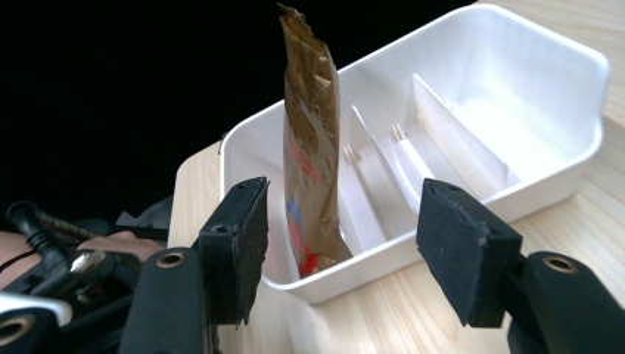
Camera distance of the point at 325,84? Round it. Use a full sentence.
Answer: The point at 325,84 sits 14cm from the camera.
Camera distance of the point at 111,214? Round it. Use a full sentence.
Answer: The point at 111,214 sits 133cm from the camera.
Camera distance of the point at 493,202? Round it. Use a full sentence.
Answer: The point at 493,202 sits 19cm from the camera.
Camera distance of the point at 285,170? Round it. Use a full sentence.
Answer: The point at 285,170 sits 23cm from the camera.
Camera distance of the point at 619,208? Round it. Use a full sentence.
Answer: The point at 619,208 sits 20cm from the camera.
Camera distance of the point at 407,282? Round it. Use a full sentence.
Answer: The point at 407,282 sits 23cm from the camera.
